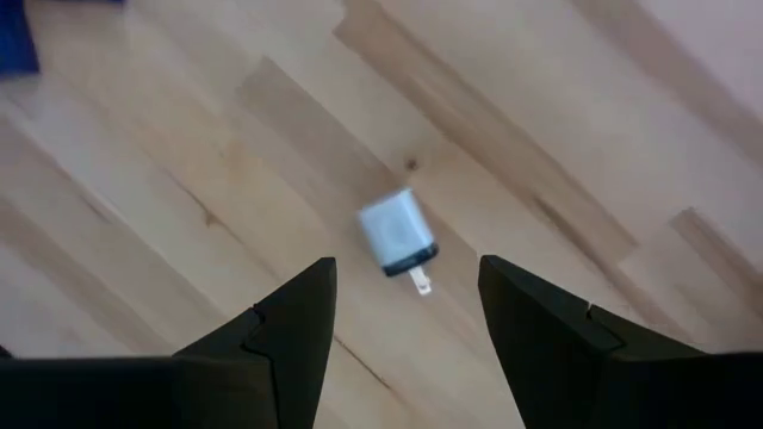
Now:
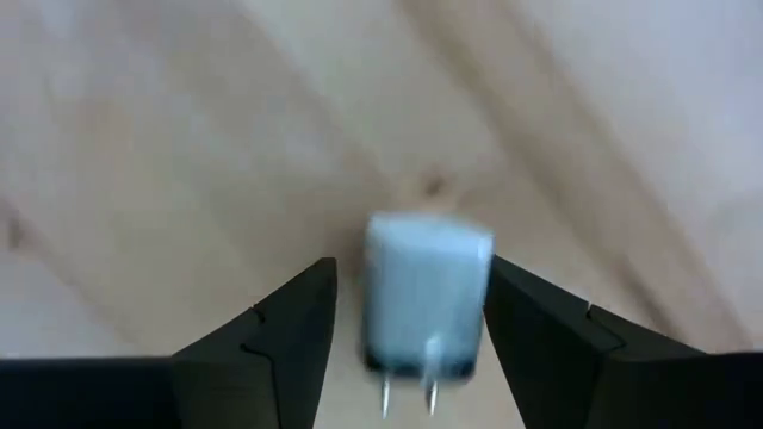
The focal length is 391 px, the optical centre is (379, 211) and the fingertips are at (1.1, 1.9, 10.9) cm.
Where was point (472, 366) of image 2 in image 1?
[437, 248]
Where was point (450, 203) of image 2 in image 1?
[422, 172]
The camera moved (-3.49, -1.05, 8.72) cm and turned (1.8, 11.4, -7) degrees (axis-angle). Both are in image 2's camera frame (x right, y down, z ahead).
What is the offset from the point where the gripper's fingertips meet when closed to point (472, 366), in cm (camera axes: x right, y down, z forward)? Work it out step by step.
Same point in image 1: (437, 248)
Lens distortion: small
With the camera's turn undone = (437, 248) rotated by (-1.8, -11.4, 7) degrees = (353, 262)
Disparity in x = 353 - 472 = -119 px
Pixels from centre = 353 - 379 = -26 px
Depth = (focal length * move right - pixels from centre * move ahead) / disparity = (391 * (-3.49) - (-26) * 8.72) / (-119) = (-1364.59 - (-226.72)) / (-119) = -1137.87 / (-119) = 9.6 cm
Right of the camera = (x - centre x) * depth / focal length = (472 - 379) * 9.6 / 391 = 2.3 cm
Down from the camera = (y - centre y) * depth / focal length = (366 - 211) * 9.6 / 391 = 3.8 cm
From the fingertips = (right, down, depth) - fingertips = (2.3, 3.8, 9.6) - (1.1, 1.9, 10.9) = (1.2, 1.9, -1.3) cm
If I closed now, would that point be between the fingertips? maybe
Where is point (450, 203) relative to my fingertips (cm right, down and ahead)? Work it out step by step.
Same point in image 1: (422, 172)
Lens distortion: small
With the camera's turn undone = (422, 172) rotated by (-1.8, -11.4, 7) degrees = (348, 185)
Disparity in x = 348 - 450 = -102 px
Pixels from centre = 348 - 379 = -31 px
Depth = (focal length * move right - pixels from centre * move ahead) / disparity = (391 * (-3.49) - (-31) * 8.72) / (-102) = (-1364.59 - (-270.32)) / (-102) = -1094.27 / (-102) = 10.7 cm
Right of the camera = (x - centre x) * depth / focal length = (450 - 379) * 10.7 / 391 = 1.9 cm
Down from the camera = (y - centre y) * depth / focal length = (203 - 211) * 10.7 / 391 = -0.2 cm
From the fingertips = (right, down, depth) - fingertips = (1.9, -0.2, 10.7) - (1.1, 1.9, 10.9) = (0.8, -2.1, -0.2) cm
If I closed now, would that point be between the fingertips? no
